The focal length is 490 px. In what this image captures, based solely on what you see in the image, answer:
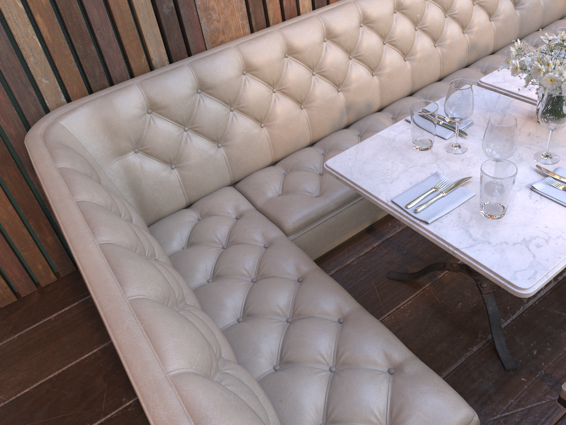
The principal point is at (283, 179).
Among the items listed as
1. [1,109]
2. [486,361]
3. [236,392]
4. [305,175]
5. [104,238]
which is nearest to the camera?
[236,392]

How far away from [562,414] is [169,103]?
6.03ft

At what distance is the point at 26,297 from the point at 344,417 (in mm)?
1719

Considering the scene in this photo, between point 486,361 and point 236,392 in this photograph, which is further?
point 486,361

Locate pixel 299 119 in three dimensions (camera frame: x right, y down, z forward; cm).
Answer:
(8, -30, 243)

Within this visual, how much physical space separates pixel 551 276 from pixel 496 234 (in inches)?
6.8

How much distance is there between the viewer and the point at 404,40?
8.72ft

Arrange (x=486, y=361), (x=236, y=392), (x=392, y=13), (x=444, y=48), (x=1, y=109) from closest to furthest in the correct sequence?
(x=236, y=392) < (x=486, y=361) < (x=1, y=109) < (x=392, y=13) < (x=444, y=48)

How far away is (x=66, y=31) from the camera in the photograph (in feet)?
6.57

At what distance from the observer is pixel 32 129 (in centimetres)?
186

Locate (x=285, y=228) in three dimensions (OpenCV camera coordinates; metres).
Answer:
(0.01, 0.20, 2.05)

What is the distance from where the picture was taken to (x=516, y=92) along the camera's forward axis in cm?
192

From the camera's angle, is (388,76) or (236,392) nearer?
(236,392)

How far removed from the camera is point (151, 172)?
2110 mm

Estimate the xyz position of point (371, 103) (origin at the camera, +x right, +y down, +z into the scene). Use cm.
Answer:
(48, -41, 265)

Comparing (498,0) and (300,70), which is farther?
(498,0)

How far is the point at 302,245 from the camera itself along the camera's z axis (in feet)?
6.92

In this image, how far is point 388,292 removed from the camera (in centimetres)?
207

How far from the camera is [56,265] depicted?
2.38 m

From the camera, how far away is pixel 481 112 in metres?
1.84

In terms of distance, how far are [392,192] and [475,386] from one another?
76 centimetres

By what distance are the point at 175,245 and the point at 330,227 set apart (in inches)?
26.5

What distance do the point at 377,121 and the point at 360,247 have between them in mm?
698
